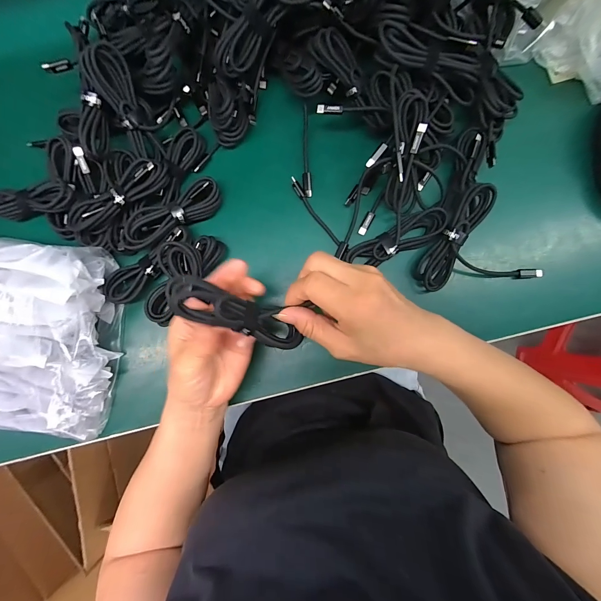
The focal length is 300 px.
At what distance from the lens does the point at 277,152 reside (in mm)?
360

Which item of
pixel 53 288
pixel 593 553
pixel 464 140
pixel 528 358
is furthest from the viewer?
pixel 528 358

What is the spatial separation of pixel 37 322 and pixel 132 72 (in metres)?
0.269

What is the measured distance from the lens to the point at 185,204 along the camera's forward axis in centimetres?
32.7

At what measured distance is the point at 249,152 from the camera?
1.170 feet

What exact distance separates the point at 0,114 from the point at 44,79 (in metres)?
0.095

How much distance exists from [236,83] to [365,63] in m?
0.139

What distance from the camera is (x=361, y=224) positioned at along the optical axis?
34.1 centimetres

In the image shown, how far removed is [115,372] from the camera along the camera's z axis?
0.344 metres

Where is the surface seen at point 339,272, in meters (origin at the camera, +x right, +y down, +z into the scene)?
(0.028, -0.020, 0.215)

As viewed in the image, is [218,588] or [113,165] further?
[113,165]

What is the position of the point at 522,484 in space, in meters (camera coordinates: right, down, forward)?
(0.186, 0.155, 0.254)

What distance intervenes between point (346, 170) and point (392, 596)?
1.174 feet

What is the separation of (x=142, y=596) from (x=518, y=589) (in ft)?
0.900

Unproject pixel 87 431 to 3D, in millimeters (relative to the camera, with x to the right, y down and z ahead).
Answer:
(-228, 140, 324)

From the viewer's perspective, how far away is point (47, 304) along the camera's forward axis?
269 millimetres

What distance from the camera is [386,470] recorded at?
247 millimetres

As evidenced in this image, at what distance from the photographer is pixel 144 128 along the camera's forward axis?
32.2cm

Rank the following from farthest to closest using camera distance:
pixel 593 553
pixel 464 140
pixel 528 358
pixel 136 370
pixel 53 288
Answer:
pixel 528 358 > pixel 136 370 > pixel 464 140 > pixel 53 288 > pixel 593 553

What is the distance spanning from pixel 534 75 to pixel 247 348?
49.3 cm

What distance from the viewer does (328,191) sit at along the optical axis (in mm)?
345

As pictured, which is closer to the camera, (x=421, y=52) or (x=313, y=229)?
(x=421, y=52)
